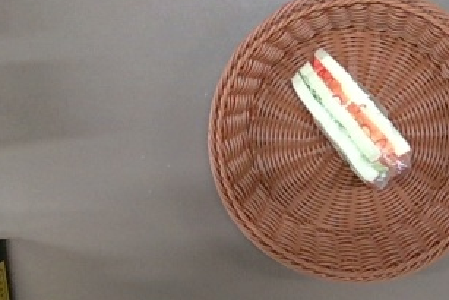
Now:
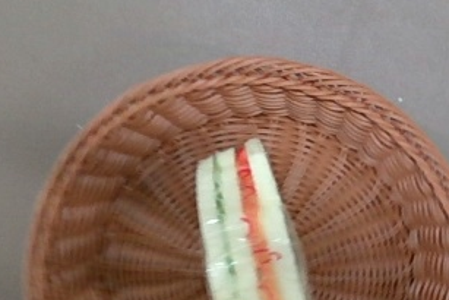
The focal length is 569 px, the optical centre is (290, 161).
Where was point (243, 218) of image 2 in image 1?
[333, 95]
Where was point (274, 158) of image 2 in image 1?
[336, 57]
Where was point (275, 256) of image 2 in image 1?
[362, 107]
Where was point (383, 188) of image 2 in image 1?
[412, 46]
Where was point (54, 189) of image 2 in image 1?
[214, 130]
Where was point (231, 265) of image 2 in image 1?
[339, 123]
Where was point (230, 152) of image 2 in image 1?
[307, 65]
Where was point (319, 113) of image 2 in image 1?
[351, 16]
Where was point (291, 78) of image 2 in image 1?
[326, 0]
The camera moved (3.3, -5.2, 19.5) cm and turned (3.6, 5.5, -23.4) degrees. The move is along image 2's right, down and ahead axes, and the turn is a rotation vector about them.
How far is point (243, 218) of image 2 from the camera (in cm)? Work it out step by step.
Match in image 1: (333, 95)
Lens distortion: small
Without the rotation = (333, 95) rotated by (-3.6, -5.5, 23.4) degrees = (295, 142)
Parallax in y = 142 − 218 = -76 px
Pixels from centre = 142 − 161 = -19 px
Depth = (focal length × move down − pixels from centre × move ahead) / parallax = (569 × (-5.2) − (-19) × 19.5) / (-76) = (-2958.8 − (-370.5)) / (-76) = -2588.3 / (-76) = 34.1 cm
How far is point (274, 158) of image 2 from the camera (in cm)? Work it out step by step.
Match in image 1: (336, 57)
Lens distortion: small
Without the rotation = (336, 57) rotated by (-3.6, -5.5, 23.4) degrees = (312, 109)
Parallax in y = 109 − 158 = -49 px
Pixels from centre = 109 − 161 = -52 px
Depth = (focal length × move down − pixels from centre × move ahead) / parallax = (569 × (-5.2) − (-52) × 19.5) / (-49) = (-2958.8 − (-1014)) / (-49) = -1944.8 / (-49) = 39.7 cm
